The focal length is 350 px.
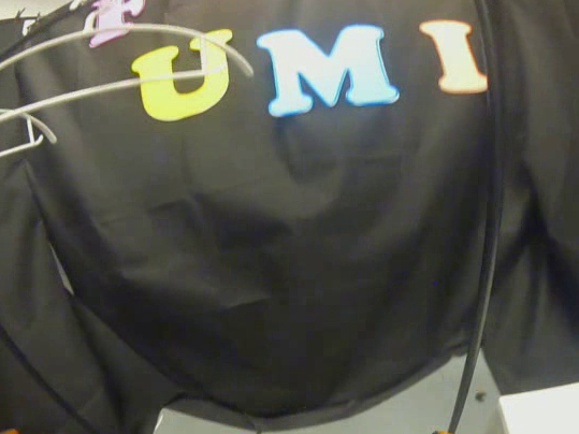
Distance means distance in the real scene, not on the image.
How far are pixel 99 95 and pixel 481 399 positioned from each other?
75.37 inches

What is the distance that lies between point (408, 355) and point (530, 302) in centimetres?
50.4

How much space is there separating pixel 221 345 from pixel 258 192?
0.566 meters

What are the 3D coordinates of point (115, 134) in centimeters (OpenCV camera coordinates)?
(-57.8, -33.6, 101.6)

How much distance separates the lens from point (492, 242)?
1.178ft

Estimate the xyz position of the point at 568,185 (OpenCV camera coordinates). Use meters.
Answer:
(0.773, -0.155, 0.743)

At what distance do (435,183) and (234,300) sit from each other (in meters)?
0.732

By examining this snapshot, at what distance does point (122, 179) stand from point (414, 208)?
3.008ft

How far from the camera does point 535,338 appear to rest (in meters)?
0.900

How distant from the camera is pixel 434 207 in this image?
989mm

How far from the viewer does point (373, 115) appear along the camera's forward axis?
968mm

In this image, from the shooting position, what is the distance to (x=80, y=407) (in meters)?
0.801

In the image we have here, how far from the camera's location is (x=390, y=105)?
96.2 centimetres

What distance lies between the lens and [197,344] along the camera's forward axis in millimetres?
1039

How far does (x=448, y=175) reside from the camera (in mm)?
970

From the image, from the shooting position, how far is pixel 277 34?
0.962 m

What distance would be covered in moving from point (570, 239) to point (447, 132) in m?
0.520

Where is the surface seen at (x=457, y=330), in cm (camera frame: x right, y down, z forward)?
(62.0, 46.0, 109.3)
